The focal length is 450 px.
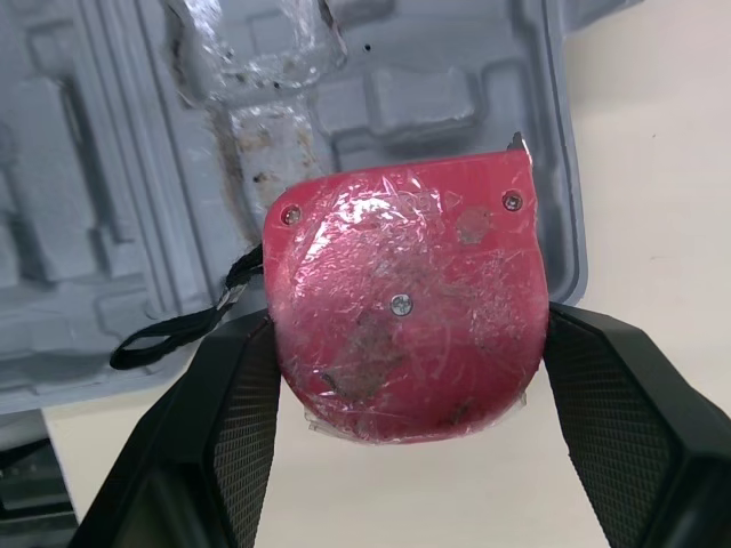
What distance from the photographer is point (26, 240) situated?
0.496 ft

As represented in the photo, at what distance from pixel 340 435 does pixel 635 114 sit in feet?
0.44

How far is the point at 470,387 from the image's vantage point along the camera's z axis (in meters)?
0.09

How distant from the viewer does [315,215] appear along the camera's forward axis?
93 millimetres

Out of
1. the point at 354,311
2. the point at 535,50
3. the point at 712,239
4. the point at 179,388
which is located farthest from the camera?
the point at 712,239

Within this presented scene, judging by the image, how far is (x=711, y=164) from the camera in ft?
0.48

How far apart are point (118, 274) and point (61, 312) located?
29mm

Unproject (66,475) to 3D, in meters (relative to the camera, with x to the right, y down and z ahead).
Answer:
(-0.118, 0.079, 0.174)

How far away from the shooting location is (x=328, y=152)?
0.14m

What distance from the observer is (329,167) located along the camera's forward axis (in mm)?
146

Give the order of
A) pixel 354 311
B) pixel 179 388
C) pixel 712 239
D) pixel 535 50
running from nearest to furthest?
1. pixel 179 388
2. pixel 354 311
3. pixel 535 50
4. pixel 712 239

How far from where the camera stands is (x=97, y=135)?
14.1 centimetres

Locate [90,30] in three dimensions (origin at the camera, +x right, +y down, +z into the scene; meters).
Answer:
(-0.085, -0.075, 0.136)

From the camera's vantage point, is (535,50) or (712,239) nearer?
(535,50)

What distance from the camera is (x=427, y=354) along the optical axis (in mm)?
87

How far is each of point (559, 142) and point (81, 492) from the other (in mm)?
214

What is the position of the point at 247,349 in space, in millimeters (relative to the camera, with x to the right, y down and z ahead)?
(-21, 13, 79)

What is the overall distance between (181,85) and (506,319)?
123 mm

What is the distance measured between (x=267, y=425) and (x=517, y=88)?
119 mm

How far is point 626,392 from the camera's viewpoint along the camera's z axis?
0.07m

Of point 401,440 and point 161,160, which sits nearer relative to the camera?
point 401,440

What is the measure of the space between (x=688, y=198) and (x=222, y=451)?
0.16 m
